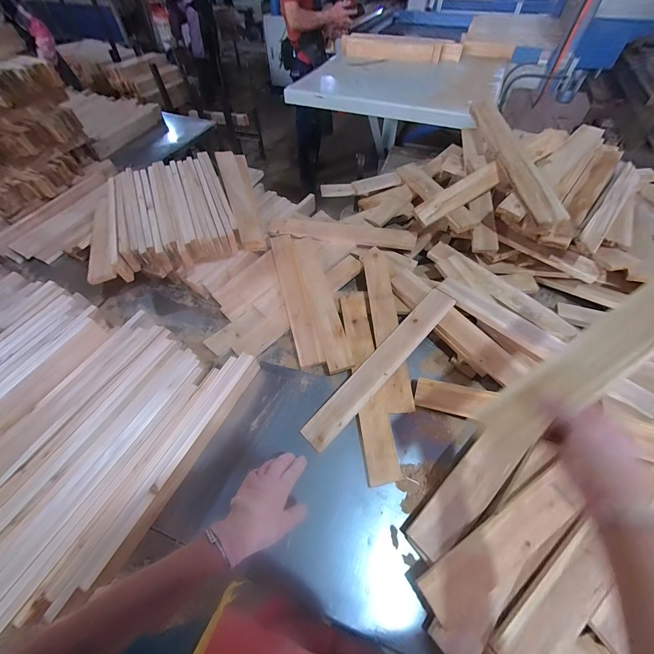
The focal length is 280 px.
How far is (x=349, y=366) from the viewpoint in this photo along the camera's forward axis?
71.1 cm

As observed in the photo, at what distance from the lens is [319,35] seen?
6.246 feet

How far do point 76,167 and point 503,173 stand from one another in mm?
1703

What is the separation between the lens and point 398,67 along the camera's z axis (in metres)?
1.62

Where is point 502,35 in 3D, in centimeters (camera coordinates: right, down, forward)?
(107.5, -178.8, 172.4)

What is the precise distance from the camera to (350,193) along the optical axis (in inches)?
48.05

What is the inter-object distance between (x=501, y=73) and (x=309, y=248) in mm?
1518

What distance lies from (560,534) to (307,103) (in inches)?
69.92

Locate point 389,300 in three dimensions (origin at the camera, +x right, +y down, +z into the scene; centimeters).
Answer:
(18.0, -7.8, 81.3)

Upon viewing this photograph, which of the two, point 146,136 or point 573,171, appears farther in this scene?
point 146,136

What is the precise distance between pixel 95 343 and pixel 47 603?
527 mm

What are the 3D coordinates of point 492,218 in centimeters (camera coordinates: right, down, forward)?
(51.3, -33.5, 86.9)

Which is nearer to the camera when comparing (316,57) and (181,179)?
(181,179)

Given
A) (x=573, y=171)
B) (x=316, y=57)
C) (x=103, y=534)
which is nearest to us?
(x=103, y=534)

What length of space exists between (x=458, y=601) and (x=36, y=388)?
0.95m

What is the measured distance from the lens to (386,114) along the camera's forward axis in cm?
133.6

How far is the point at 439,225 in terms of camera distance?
96.4cm

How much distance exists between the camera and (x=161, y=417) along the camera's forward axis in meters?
0.63

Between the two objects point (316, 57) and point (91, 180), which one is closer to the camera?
point (91, 180)

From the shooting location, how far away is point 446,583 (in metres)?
0.48

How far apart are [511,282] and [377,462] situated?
0.72 m

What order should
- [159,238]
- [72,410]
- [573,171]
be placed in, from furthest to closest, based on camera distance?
[573,171], [159,238], [72,410]

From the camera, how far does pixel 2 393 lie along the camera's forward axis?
61.6cm
